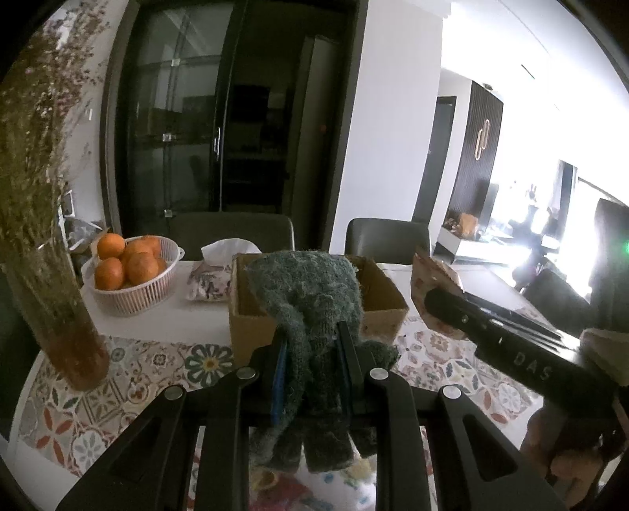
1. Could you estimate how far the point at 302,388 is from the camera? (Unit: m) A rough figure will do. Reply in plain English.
About 0.1 metres from the camera.
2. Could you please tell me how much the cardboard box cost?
I can't tell from the photo.
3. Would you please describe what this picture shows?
A black gripper holds a dark grey-green fabric item over a table with a patterned covering, where a cardboard box and a basket of fruit also sit.
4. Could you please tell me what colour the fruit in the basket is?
The fruit in the basket is orange.
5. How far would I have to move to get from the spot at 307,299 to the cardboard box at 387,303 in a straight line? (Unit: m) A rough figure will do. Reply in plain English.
Looks like 0.3 metres.
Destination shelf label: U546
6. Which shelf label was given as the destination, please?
U546
